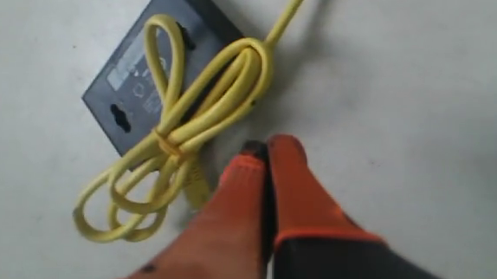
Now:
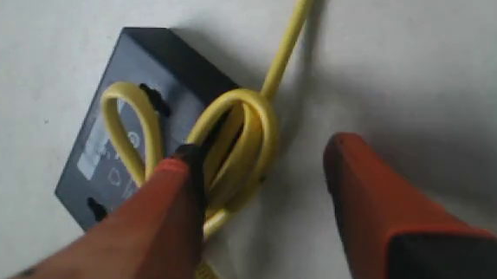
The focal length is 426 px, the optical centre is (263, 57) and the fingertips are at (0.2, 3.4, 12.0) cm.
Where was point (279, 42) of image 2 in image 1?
[283, 8]
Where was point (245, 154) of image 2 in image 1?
[244, 84]
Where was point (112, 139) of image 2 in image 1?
[149, 56]
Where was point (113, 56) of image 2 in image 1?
out of view
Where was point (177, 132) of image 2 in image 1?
[196, 62]
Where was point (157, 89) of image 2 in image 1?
[186, 28]
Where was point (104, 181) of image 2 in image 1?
[129, 93]
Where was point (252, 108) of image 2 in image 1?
[256, 52]
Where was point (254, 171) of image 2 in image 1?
[248, 97]
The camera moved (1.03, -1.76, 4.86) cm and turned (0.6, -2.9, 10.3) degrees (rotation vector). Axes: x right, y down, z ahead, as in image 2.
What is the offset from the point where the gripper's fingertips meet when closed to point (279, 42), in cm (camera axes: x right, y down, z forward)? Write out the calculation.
In image 1: (283, 8)
Lens distortion: small
Without the rotation = (283, 8) rotated by (-0.6, 2.9, -10.3) degrees = (296, 8)
Parallax in y = 8 - 42 = -34 px
Pixels from centre = 8 - 57 = -49 px
Depth = (focal length * move down - pixels from centre * move ahead) / parallax = (426 * (-1.76) - (-49) * 4.86) / (-34) = (-749.76 - (-238.14)) / (-34) = -511.62 / (-34) = 15.0 cm
Right of the camera = (x - centre x) * depth / focal length = (279 - 263) * 15.0 / 426 = 0.6 cm
Down from the camera = (y - centre y) * depth / focal length = (42 - 57) * 15.0 / 426 = -0.5 cm
Offset = (right, down, depth) - fingertips = (0.6, -0.5, 15.0) - (0.2, 3.4, 12.0) = (0.4, -3.9, 3.0) cm
Between the fingers? no
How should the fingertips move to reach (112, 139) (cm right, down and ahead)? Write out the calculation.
In image 1: (149, 56)
Lens distortion: small
Without the rotation = (149, 56) rotated by (-0.6, 2.9, -10.3) degrees = (174, 79)
Parallax in x = 174 - 112 = 62 px
Pixels from centre = 174 - 263 = -89 px
Depth = (focal length * move right - pixels from centre * move ahead) / parallax = (426 * 1.03 - (-89) * 4.86) / 62 = (438.78 - (-432.54)) / 62 = 871.32 / 62 = 14.1 cm
Right of the camera = (x - centre x) * depth / focal length = (112 - 263) * 14.1 / 426 = -5.0 cm
Down from the camera = (y - centre y) * depth / focal length = (139 - 57) * 14.1 / 426 = 2.7 cm
Offset = (right, down, depth) - fingertips = (-5.0, 2.7, 14.1) - (0.2, 3.4, 12.0) = (-5.2, -0.7, 2.1) cm
Between the fingers? no
